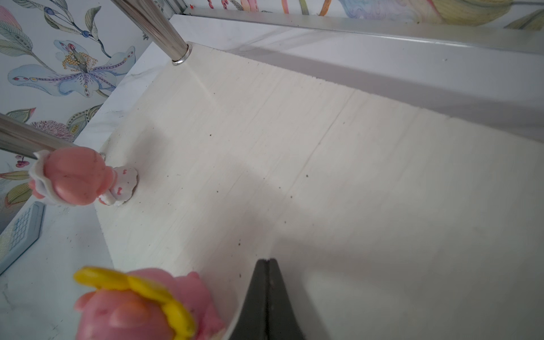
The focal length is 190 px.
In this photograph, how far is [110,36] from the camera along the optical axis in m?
0.454

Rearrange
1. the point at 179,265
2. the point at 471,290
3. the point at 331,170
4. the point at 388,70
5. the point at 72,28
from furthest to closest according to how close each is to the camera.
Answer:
the point at 72,28 → the point at 388,70 → the point at 179,265 → the point at 331,170 → the point at 471,290

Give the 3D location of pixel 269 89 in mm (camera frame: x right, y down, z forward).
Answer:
(3, -53, 147)

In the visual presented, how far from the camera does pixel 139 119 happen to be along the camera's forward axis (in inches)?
8.62

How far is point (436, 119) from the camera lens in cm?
9.1

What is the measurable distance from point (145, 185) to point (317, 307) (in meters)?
0.159

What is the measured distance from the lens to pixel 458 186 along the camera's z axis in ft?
0.256

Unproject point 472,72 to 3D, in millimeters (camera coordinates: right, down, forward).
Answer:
(166, -67, 152)

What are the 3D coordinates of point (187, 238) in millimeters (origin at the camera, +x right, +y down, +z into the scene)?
(-53, 48, 128)

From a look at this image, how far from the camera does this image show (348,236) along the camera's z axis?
3.47 inches

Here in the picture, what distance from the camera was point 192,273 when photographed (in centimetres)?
11.3

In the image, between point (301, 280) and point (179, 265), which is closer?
point (301, 280)

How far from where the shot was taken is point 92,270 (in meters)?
0.078

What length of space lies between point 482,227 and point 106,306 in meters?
0.147

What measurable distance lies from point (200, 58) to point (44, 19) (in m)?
0.437

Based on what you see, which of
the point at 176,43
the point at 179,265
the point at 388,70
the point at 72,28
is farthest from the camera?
the point at 72,28

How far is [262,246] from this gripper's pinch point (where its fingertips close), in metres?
0.012

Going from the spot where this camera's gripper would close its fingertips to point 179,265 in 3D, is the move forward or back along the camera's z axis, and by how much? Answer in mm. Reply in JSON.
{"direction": "forward", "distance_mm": 29}

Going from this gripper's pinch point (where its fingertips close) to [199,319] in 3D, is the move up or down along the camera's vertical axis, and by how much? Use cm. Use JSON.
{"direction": "down", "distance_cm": 2.4}

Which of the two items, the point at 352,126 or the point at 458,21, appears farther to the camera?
the point at 458,21

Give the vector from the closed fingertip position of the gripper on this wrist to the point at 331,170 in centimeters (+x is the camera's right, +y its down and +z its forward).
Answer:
(3.5, -4.7, 0.8)

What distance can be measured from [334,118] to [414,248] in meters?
0.071

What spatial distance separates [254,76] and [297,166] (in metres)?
0.089

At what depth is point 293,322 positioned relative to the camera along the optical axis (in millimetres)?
61

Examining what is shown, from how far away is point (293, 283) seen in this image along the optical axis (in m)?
0.091

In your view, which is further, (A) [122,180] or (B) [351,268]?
(A) [122,180]

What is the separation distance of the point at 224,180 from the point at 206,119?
63 millimetres
